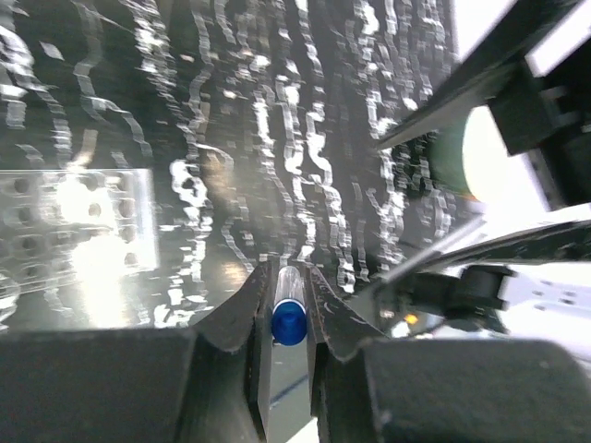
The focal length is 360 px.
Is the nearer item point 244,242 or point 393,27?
point 244,242

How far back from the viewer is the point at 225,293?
0.351m

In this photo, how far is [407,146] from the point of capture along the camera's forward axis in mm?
552

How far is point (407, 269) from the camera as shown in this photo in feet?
1.857

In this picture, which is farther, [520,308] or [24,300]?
[520,308]

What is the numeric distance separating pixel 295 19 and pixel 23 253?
1.119ft

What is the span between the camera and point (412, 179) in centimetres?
56.7

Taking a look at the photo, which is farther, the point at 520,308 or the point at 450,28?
the point at 450,28

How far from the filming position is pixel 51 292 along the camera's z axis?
0.255 metres

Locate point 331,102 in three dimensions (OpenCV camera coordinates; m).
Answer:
(0.042, -0.148, 0.436)

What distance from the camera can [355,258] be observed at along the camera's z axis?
0.481 m

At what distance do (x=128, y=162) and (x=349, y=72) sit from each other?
0.985ft

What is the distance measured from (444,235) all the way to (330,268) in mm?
301

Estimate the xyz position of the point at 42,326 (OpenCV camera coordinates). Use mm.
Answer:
(-180, 72, 253)

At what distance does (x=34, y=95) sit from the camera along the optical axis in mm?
243

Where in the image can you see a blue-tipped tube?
(288,320)

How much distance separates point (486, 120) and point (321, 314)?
23.27 inches

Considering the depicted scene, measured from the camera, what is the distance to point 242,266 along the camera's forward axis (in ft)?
1.189
